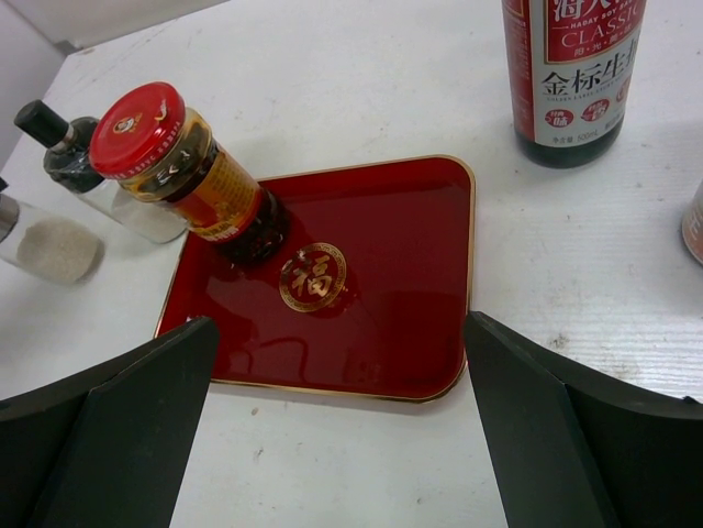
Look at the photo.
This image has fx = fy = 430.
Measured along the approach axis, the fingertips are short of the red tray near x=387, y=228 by 14.3 cm.
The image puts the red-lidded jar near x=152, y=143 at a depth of 23.6 cm.
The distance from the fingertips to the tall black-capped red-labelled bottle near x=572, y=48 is 17.0 cm.
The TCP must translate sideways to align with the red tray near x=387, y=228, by 3.0 cm to the right.
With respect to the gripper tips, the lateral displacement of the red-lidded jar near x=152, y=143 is 10.5 cm to the left.
